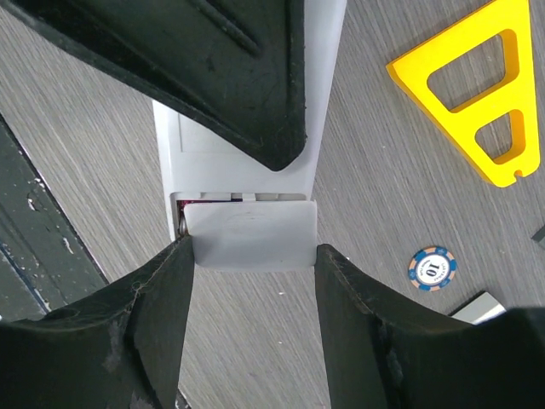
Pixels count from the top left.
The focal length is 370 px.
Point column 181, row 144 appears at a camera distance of twelve centimetres.
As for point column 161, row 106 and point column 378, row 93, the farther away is point column 378, row 93.
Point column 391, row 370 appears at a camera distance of six centimetres.
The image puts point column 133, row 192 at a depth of twenty-nine centimetres.
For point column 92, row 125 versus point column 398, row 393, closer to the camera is point column 398, row 393.
